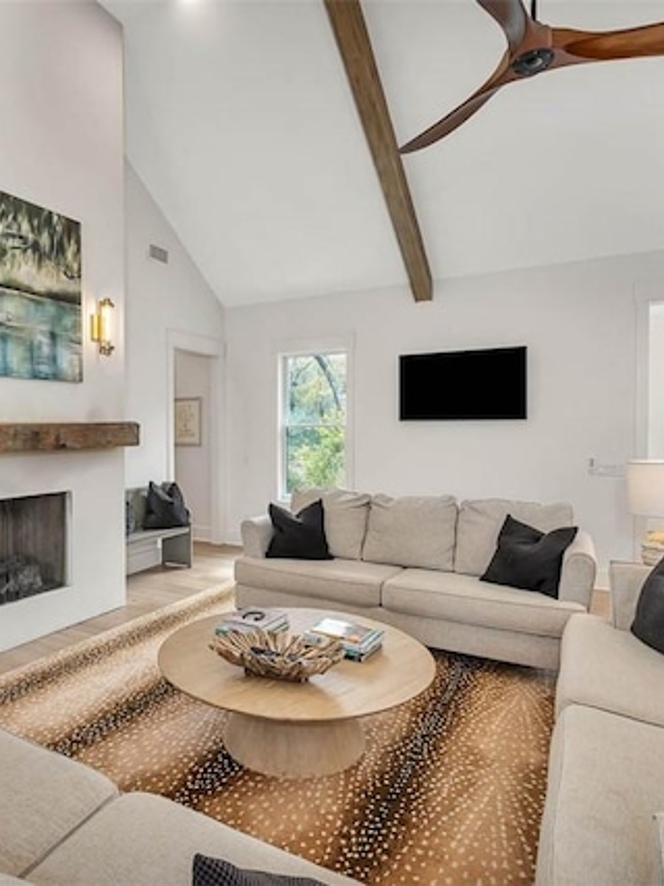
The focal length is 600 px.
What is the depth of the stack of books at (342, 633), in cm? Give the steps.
Edge pixels: (311, 628), (379, 650)
Actual size ≈ 30.3 cm
Size in the image = √((379 − 311)² + (650 − 628)²) = 71 px
Distance from the camera = focal length × actual size ÷ size in the image = 600 × 30.3 ÷ 71 = 256.1 cm
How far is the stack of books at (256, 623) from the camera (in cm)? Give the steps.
Edge pixels: (216, 624), (288, 620)
Actual size ≈ 32.7 cm
Size in the image = √((288 − 216)² + (624 − 620)²) = 72 px
Distance from the camera = focal length × actual size ÷ size in the image = 600 × 32.7 ÷ 72 = 272.5 cm
